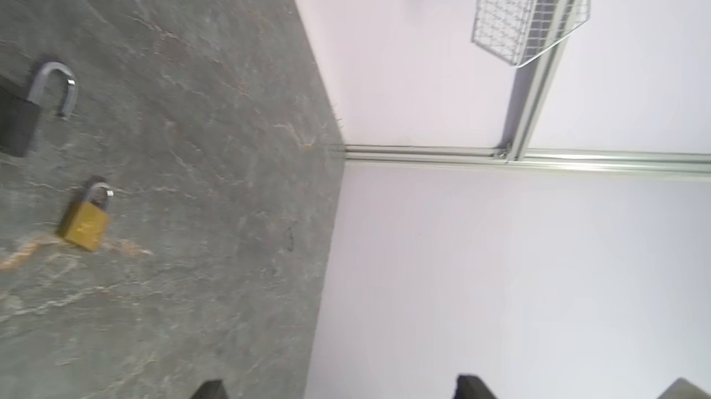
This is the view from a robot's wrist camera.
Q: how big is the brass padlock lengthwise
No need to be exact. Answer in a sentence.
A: It comes to about 44mm.
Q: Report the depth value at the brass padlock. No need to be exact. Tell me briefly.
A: Somewhere near 237mm.
